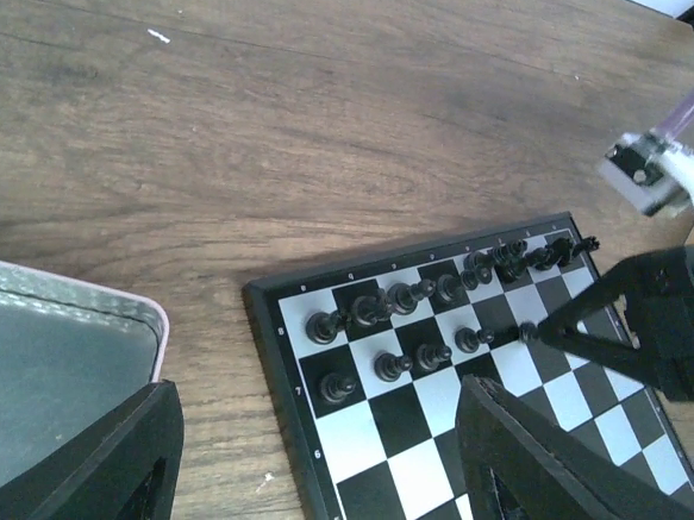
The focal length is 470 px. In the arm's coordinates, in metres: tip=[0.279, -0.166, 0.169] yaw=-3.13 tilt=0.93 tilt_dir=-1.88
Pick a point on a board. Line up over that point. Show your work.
Board: pixel (375, 455)
Going straight down, the gripper lands at: (195, 433)
Error right in the image ≈ 0.091 m
Error up in the image ≈ -0.010 m
Image right, in the arm's axes = (cos(yaw), sin(yaw)) = (cos(-3.13), sin(-3.13)) = (-1.000, -0.012)
Image up, in the arm's axes = (-sin(yaw), cos(yaw)) = (0.012, -1.000)
Move = error right × image right + error up × image up = 0.091 × (-1.000, -0.012) + (-0.010) × (0.012, -1.000) = (-0.091, 0.009) m
Target = tip + move = (0.279, -0.166) + (-0.091, 0.009) = (0.188, -0.157) m
Length of the move = √((-0.091)² + 0.009²) = 0.091 m
Lined up before the move (within 0.02 m)? 0.091 ≥ 0.02, so no
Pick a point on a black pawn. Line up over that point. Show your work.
Black pawn: pixel (391, 365)
Going straight down, the gripper lands at: (195, 433)
Error right in the image ≈ 0.098 m
Error up in the image ≈ 0.035 m
Image right, in the arm's axes = (cos(yaw), sin(yaw)) = (cos(-3.13), sin(-3.13)) = (-1.000, -0.012)
Image up, in the arm's axes = (-sin(yaw), cos(yaw)) = (0.012, -1.000)
Move = error right × image right + error up × image up = 0.098 × (-1.000, -0.012) + 0.035 × (0.012, -1.000) = (-0.098, -0.036) m
Target = tip + move = (0.279, -0.166) + (-0.098, -0.036) = (0.181, -0.202) m
Length of the move = √((-0.098)² + (-0.036)²) = 0.104 m
Lined up before the move (within 0.02 m)? 0.104 ≥ 0.02, so no
